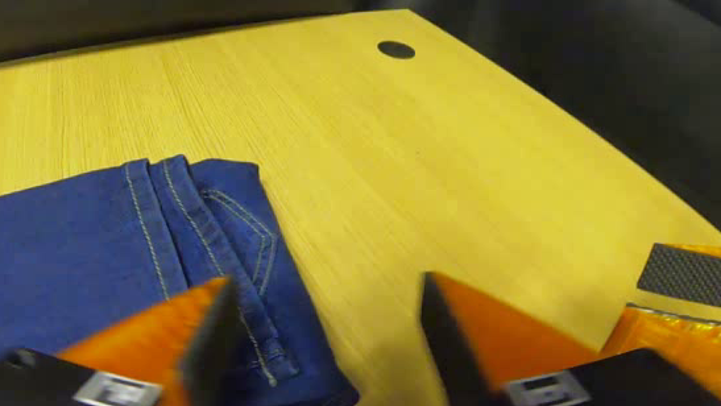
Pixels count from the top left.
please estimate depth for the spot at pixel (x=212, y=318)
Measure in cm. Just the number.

11.9

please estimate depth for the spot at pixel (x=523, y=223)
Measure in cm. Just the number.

33.2

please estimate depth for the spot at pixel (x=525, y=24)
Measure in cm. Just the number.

68.8

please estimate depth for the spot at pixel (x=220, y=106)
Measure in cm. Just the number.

39.1

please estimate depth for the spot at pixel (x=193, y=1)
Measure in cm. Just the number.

42.6

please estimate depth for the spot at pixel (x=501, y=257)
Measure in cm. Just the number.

30.3

